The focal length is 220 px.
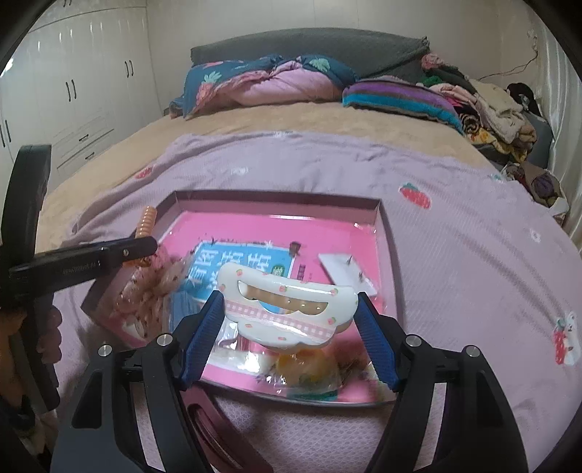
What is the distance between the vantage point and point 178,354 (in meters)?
0.064

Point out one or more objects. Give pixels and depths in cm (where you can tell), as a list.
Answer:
- grey headboard (309, 46)
- wide bed (255, 131)
- striped pillow (400, 98): 78.7 cm
- bundled quilt (269, 86): 97.3 cm

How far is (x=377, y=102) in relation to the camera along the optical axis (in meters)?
0.835

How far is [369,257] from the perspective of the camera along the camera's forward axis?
0.239 m

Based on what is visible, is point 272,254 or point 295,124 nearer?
point 272,254

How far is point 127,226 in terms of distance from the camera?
0.991ft

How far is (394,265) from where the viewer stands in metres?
0.189

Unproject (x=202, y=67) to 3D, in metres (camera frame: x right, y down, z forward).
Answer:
(-0.524, -1.037, 0.978)

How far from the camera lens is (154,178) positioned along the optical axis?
43.0 cm

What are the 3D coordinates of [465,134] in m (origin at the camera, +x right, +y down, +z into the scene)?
(1.104, -0.659, 0.956)

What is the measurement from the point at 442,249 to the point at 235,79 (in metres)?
1.188

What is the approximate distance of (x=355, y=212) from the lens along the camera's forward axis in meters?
0.276

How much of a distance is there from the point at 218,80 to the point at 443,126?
3.747ft

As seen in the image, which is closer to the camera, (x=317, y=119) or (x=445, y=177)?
(x=445, y=177)

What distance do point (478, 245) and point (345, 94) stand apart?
0.982m

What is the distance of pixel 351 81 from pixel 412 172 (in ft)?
3.024

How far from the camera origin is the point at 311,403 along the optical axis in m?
0.107

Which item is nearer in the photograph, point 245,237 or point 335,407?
point 335,407
